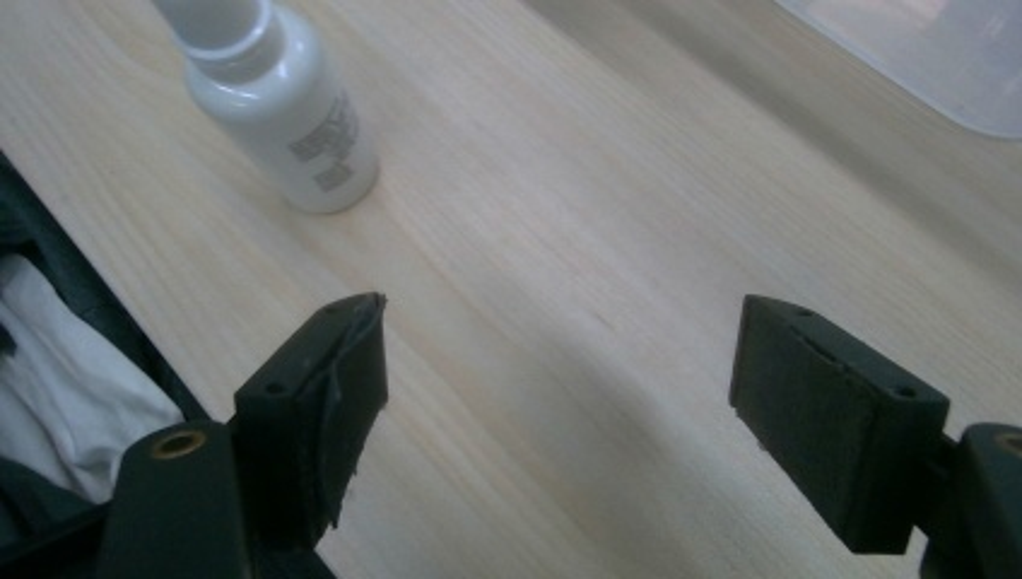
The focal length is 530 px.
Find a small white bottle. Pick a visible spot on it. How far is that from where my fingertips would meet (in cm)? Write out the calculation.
Where the fingertips would meet: at (551, 319), depth ≈ 11.2 cm
Small white bottle: at (263, 83), depth ≈ 10.8 cm
Forward = object depth - fingertip depth = 10.8 - 11.2 = -0.4 cm
Right of the fingertips ≈ -6.0 cm
Down from the fingertips ≈ -4.9 cm
Straight-line distance = √(forward² + right² + down²) = √((-0.4)² + (-6.0)² + (-4.9)²) = 7.8 cm
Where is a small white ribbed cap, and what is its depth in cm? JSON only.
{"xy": [218, 27], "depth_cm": 9.6}
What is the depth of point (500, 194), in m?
0.157
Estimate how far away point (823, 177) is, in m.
0.156
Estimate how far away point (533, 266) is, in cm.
15.1
